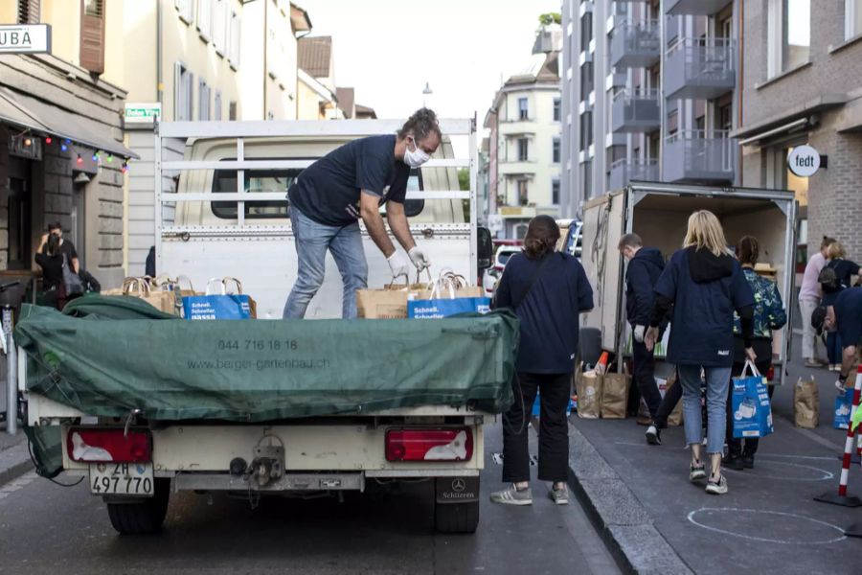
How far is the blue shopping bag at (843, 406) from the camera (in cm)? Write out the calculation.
Edges: (846, 387), (840, 430)
Actual size ≈ 34.8 cm
Apparent size = √((846 − 840)² + (430 − 387)²) = 43 px
Focal length ≈ 1150 px
Distance = focal length × actual size / apparent size = 1150 × 34.8 / 43 = 930.7 cm
